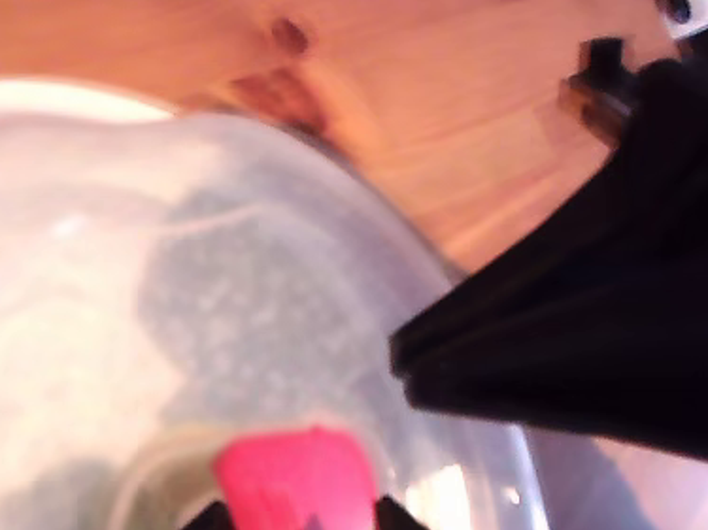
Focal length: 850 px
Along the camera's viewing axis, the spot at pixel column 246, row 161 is 235 mm out.
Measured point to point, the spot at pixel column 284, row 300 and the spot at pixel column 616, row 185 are 91 mm apart.
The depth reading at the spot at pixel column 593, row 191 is 185 mm.
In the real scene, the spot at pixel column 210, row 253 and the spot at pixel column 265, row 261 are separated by 18 mm, point to point.
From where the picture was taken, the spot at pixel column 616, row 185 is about 184 mm away.
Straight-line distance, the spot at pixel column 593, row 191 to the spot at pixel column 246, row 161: 94 mm.
